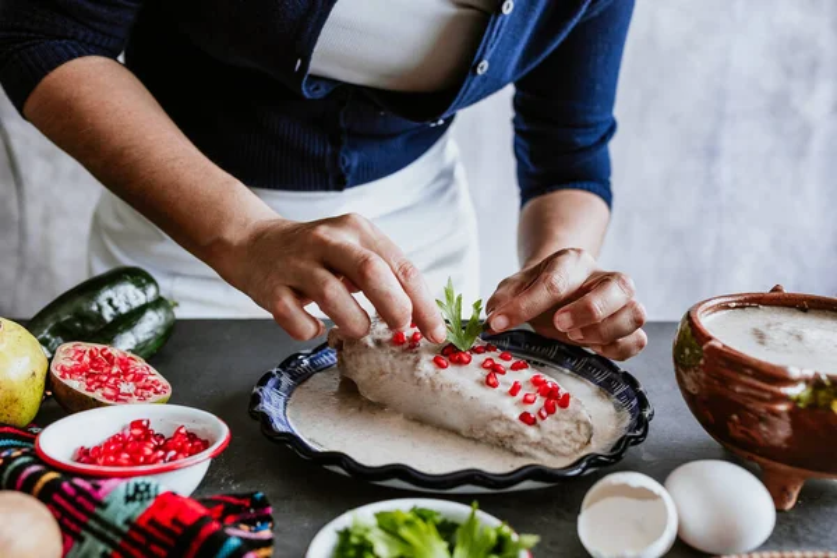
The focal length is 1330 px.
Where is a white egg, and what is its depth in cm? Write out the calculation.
Position in the image: (721, 507)
Endpoints: (670, 474), (769, 536)
Apparent size = √((769 - 670)² + (536 - 474)²) = 117 px
Physical size ≈ 6.3 cm
Distance = focal length × physical size / apparent size = 1330 × 6.3 / 117 = 71.6 cm
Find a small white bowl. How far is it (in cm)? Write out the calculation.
Position in the image: (116, 421)
Endpoints: (35, 440), (228, 444)
Apparent size = √((228 - 35)² + (444 - 440)²) = 193 px
Physical size ≈ 11.3 cm
Distance = focal length × physical size / apparent size = 1330 × 11.3 / 193 = 77.9 cm
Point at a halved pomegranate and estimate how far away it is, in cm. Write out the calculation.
Position in the image: (103, 378)
Endpoints: (49, 370), (170, 387)
Apparent size = √((170 - 49)² + (387 - 370)²) = 122 px
Physical size ≈ 8.0 cm
Distance = focal length × physical size / apparent size = 1330 × 8.0 / 122 = 87.2 cm
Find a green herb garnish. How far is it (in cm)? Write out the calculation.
Position in the image: (455, 320)
Endpoints: (448, 278), (470, 346)
Apparent size = √((470 - 448)² + (346 - 278)²) = 71 px
Physical size ≈ 4.8 cm
Distance = focal length × physical size / apparent size = 1330 × 4.8 / 71 = 89.9 cm
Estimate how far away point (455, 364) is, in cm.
87.5
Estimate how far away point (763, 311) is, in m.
0.821
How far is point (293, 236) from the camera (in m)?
0.860
